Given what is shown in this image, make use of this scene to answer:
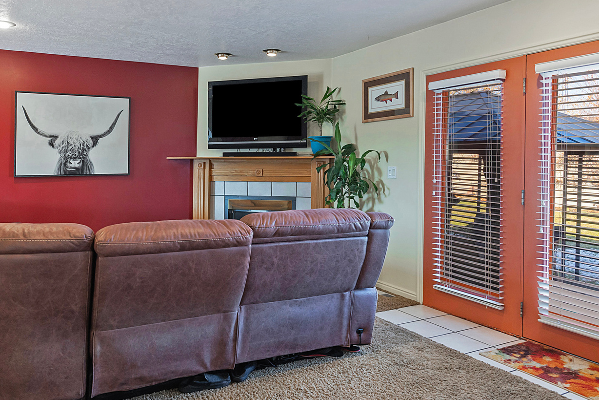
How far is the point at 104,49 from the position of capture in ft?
15.2

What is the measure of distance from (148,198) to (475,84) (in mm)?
3616

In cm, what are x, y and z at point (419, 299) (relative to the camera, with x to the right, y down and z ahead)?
(101, 84, 428)

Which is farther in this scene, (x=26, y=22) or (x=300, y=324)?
(x=26, y=22)

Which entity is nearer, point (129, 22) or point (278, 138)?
point (129, 22)

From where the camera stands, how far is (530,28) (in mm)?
3315

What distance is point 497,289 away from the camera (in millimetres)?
3640

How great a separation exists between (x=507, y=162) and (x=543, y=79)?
1.98 feet

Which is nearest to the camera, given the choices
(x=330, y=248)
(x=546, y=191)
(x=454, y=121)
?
(x=330, y=248)

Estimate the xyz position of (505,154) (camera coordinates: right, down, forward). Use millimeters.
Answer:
(1440, -335, 3545)

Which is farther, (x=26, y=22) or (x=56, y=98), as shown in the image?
(x=56, y=98)

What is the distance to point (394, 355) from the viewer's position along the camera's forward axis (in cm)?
304

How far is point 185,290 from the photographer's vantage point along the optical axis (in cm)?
220

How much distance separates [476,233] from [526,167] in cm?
62

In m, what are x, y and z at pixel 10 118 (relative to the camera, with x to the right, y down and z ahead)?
(-2.98, -0.84, 4.64)

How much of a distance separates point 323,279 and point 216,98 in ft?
10.9

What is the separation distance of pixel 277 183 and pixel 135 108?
1827 millimetres

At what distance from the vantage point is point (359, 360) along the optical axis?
9.64ft

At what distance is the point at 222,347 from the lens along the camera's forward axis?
245 cm

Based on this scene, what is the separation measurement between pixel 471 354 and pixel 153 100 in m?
4.09

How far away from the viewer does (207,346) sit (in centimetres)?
240

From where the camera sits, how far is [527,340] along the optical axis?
11.3ft

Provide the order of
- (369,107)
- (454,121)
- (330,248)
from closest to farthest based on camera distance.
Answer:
(330,248)
(454,121)
(369,107)
